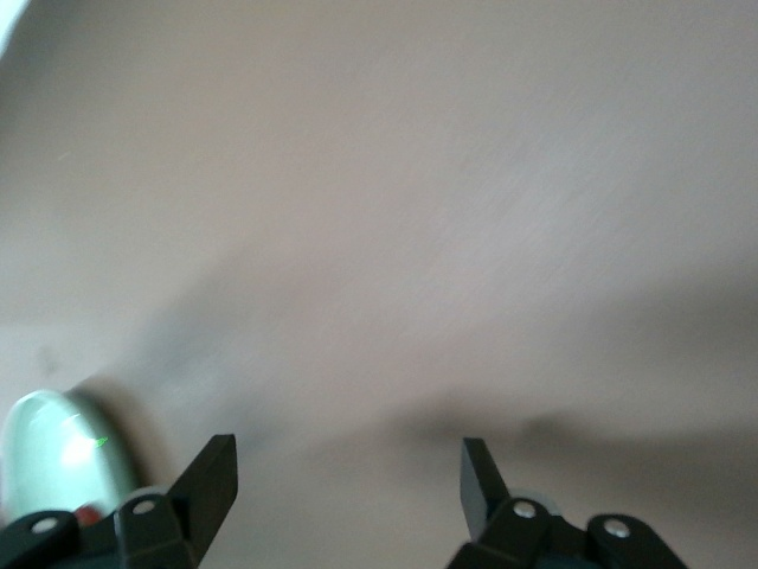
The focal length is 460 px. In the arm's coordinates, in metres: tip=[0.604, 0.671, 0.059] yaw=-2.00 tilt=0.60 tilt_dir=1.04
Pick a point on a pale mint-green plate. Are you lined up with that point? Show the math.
Pale mint-green plate: at (66, 461)
Going straight down, the gripper lands at: (433, 405)
Error right in the image ≈ -0.388 m
Error up in the image ≈ -0.120 m
Image right, in the arm's axes = (cos(yaw), sin(yaw)) = (cos(-2.00), sin(-2.00)) = (-0.416, -0.909)
Image up, in the arm's axes = (-sin(yaw), cos(yaw)) = (0.909, -0.416)
Move = error right × image right + error up × image up = -0.388 × (-0.416, -0.909) + (-0.120) × (0.909, -0.416) = (0.052, 0.403) m
New position = tip + move = (0.604, 0.671) + (0.052, 0.403) = (0.656, 1.074) m
Length of the move = √(0.052² + 0.403²) = 0.406 m
Lined up (within 0.02 m)? 0.406 ≥ 0.02, so no
